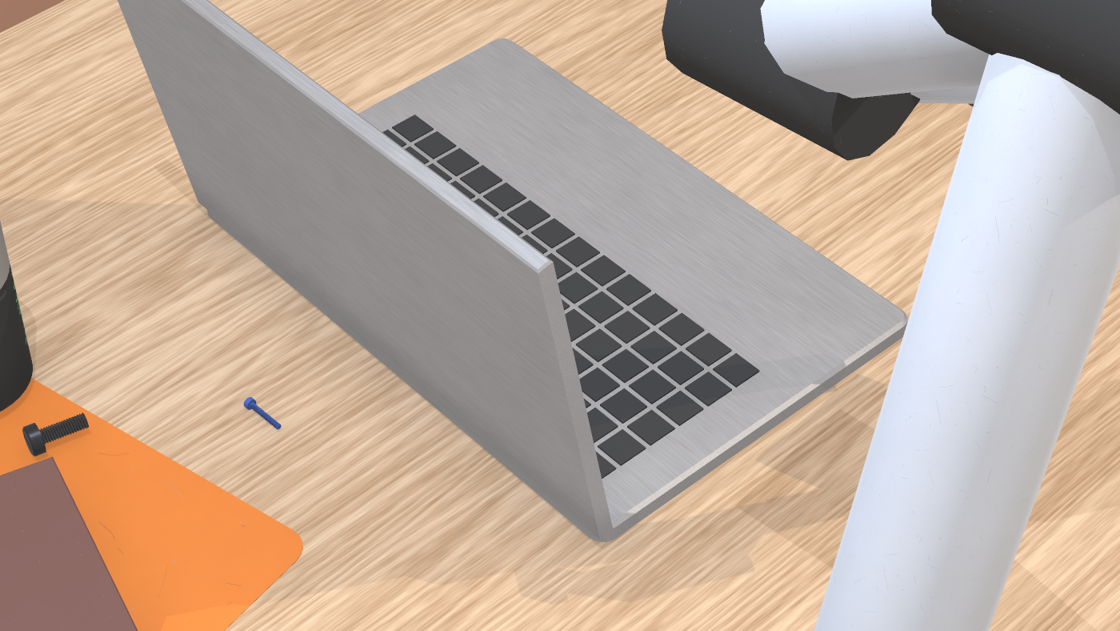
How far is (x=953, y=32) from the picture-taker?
24.52 inches

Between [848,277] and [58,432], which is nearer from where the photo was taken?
[58,432]

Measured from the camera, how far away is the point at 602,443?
42.13 inches

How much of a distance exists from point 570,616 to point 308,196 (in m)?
0.226

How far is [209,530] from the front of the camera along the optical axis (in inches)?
41.25

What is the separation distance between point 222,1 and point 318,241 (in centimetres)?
31.2

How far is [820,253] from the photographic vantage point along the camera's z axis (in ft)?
3.885

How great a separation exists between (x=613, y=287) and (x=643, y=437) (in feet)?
0.339

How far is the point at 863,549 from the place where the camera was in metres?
0.697

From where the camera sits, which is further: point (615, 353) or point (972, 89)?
point (615, 353)

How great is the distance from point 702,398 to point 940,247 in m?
0.450

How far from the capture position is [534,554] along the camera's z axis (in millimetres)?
1038

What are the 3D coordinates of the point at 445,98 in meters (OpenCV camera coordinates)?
(-0.063, -0.119, 1.256)

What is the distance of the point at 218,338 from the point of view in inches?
44.82

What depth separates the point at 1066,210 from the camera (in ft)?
2.018

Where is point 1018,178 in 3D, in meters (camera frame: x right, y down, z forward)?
(0.124, -0.037, 0.615)

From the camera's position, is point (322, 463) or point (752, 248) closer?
point (322, 463)
